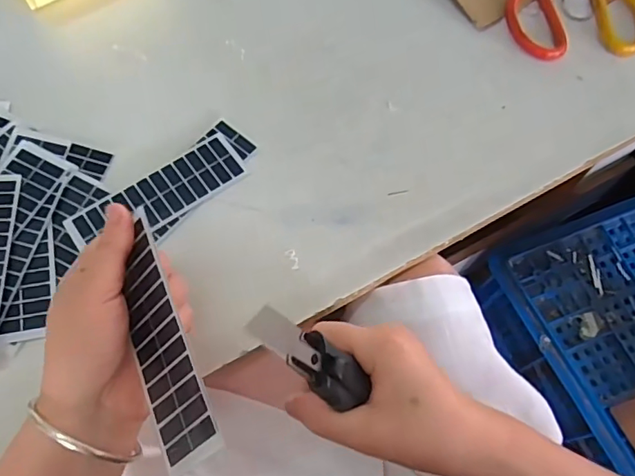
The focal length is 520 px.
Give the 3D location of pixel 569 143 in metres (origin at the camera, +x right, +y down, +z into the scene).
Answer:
(0.199, -0.075, 0.431)

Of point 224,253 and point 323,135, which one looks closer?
point 224,253

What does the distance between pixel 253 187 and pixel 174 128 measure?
3.36 inches

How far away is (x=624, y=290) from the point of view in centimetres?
79.7

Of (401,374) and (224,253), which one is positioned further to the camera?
(224,253)

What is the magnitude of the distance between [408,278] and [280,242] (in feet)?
0.318

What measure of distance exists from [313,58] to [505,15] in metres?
0.174

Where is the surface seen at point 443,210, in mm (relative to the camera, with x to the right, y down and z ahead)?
(92, -20, 396)

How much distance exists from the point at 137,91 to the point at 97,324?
0.240 m

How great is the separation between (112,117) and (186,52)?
0.087 meters

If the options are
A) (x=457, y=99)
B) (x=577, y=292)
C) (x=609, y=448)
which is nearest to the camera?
(x=457, y=99)

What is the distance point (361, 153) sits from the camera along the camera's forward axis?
16.33 inches

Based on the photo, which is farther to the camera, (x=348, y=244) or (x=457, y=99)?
(x=457, y=99)

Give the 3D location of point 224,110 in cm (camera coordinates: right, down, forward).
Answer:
(-7.6, -10.4, 42.3)

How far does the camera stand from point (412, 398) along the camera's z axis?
0.274m

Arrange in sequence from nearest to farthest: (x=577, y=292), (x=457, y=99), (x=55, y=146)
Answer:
1. (x=55, y=146)
2. (x=457, y=99)
3. (x=577, y=292)

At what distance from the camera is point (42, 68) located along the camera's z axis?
0.436 meters

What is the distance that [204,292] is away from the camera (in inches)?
13.89

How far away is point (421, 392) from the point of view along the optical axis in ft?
0.908

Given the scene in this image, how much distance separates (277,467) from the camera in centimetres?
35.2

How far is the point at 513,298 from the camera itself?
0.779m

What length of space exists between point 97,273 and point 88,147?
0.174m

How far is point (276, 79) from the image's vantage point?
0.436m
